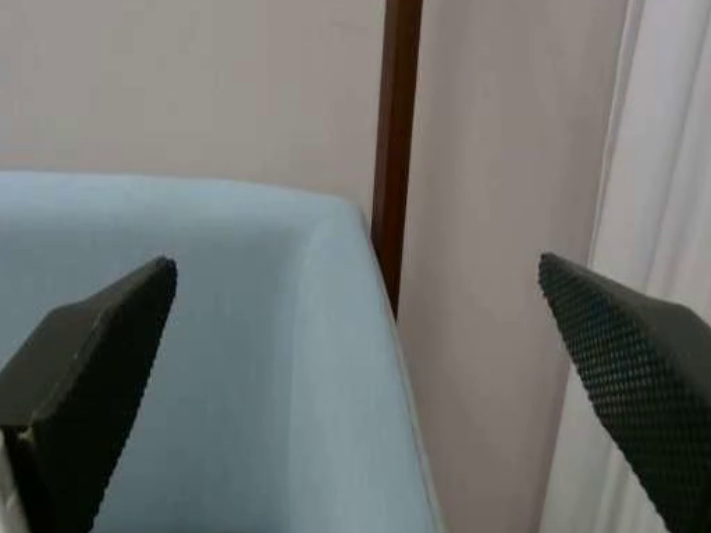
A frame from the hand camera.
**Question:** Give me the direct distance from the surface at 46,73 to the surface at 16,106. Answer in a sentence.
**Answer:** The estimated distance from the surface at 16,106 to the surface at 46,73 is 0.059 meters.

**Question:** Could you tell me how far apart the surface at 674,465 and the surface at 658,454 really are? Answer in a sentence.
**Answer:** A string stretched from the surface at 674,465 to the surface at 658,454 would measure 0.003 meters.

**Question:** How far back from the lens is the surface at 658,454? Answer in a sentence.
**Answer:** Relative to the camera, the surface at 658,454 sits at a depth of 0.088 meters.

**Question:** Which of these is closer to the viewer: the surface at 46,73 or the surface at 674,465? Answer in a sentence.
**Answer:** Between the surface at 46,73 and the surface at 674,465, the one that comes first in depth is the surface at 674,465.

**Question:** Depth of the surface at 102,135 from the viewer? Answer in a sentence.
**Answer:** From where the picture was taken, the surface at 102,135 is about 0.650 meters away.

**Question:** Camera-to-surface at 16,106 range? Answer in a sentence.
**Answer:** The surface at 16,106 lies at roughly 0.621 meters from the camera.

